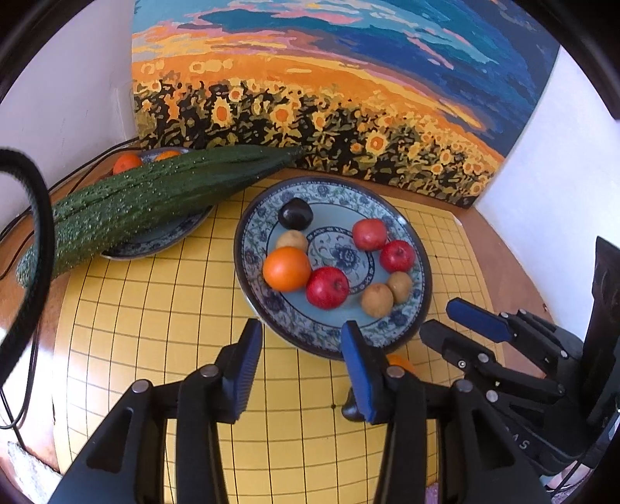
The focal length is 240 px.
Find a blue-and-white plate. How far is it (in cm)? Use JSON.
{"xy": [339, 203], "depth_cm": 23.2}
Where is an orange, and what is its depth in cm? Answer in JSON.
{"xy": [287, 270], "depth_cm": 15.1}
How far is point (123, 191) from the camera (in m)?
0.136
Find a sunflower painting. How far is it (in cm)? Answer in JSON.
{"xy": [410, 95], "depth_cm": 18.2}
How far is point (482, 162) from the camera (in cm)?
24.3
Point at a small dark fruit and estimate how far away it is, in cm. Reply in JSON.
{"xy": [295, 214], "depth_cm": 19.0}
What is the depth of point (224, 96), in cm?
18.1
